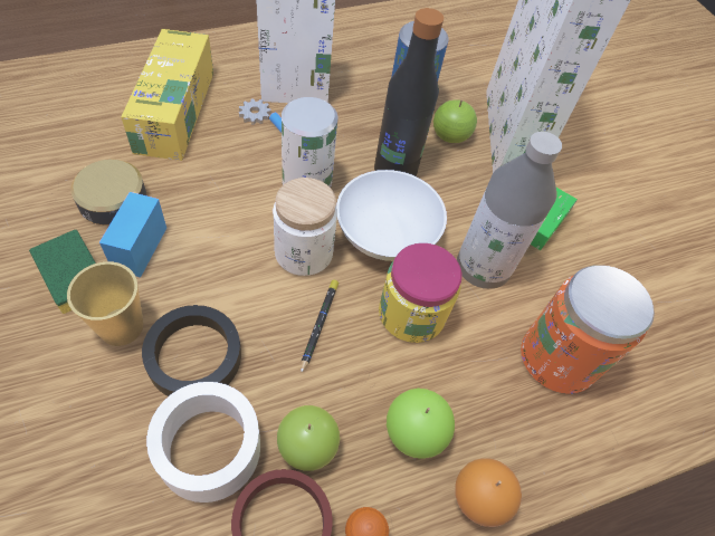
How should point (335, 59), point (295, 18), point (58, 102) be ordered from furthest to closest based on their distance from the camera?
1. point (335, 59)
2. point (58, 102)
3. point (295, 18)

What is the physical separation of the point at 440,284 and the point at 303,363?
0.17m

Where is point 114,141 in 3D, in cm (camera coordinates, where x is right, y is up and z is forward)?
(-33.4, 17.4, 78.9)

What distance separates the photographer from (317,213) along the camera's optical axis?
0.62 meters

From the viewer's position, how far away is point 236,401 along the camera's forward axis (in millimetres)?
558

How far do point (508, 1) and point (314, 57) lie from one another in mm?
459

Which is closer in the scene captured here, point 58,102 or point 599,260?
point 599,260

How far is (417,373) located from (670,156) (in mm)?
528

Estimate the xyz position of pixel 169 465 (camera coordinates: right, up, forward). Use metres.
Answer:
(-0.169, -0.177, 0.519)

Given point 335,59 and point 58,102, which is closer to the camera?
point 58,102

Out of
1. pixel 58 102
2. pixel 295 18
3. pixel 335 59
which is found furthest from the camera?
pixel 335 59

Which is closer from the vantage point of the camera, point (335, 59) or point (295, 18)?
point (295, 18)

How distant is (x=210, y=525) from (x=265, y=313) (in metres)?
0.23

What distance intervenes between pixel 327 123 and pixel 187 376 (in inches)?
12.72

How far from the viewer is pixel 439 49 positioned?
772 millimetres

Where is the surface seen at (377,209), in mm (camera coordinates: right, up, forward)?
(25, 76, 761)

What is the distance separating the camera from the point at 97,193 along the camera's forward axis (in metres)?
0.69

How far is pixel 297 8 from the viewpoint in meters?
0.73

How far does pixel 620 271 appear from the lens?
0.58 metres

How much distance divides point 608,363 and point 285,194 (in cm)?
36.7

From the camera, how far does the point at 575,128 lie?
0.89m

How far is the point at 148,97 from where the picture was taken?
29.33 inches

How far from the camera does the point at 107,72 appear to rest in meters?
0.86
